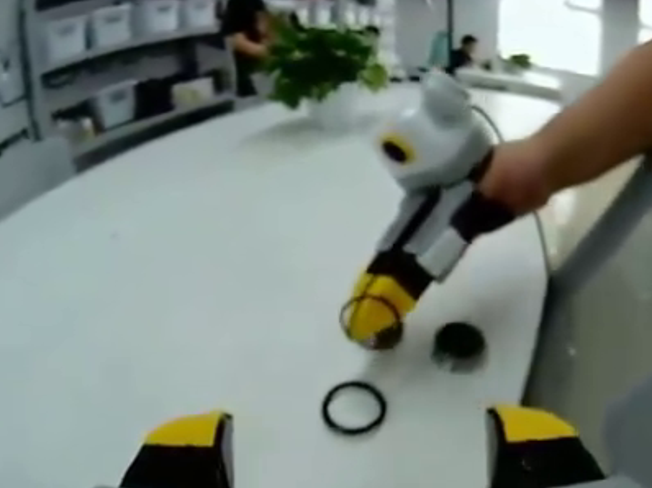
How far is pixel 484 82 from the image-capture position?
2792mm

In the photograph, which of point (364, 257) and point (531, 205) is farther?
point (364, 257)

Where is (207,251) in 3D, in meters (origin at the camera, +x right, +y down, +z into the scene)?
(-0.152, 0.009, 0.430)

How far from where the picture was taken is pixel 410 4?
3.891 metres

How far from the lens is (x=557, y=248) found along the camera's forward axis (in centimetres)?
36.6

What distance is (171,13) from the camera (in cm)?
168.0

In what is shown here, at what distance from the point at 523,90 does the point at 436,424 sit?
11.449ft

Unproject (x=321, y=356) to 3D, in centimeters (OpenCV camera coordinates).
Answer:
(-0.4, 9.2, 27.6)

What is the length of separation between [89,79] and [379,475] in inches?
105.67

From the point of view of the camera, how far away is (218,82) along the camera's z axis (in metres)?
2.411

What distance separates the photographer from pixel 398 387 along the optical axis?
24.2 cm

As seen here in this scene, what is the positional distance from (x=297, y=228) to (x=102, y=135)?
6.275 feet

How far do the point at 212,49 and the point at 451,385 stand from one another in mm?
3009

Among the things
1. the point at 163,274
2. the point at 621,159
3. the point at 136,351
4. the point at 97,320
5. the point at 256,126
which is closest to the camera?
the point at 621,159

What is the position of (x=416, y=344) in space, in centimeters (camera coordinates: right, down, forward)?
(7.5, 8.4, 27.6)

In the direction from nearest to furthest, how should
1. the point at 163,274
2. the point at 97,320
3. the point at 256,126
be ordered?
the point at 97,320 < the point at 163,274 < the point at 256,126

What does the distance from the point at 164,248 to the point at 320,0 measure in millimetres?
3160

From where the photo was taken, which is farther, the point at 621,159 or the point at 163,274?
the point at 163,274

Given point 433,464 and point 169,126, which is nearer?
point 433,464

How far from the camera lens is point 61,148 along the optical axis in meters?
0.884

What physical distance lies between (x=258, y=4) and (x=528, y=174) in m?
1.593

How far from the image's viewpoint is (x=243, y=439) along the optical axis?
21.4 centimetres

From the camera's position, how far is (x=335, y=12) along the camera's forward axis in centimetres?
283.2
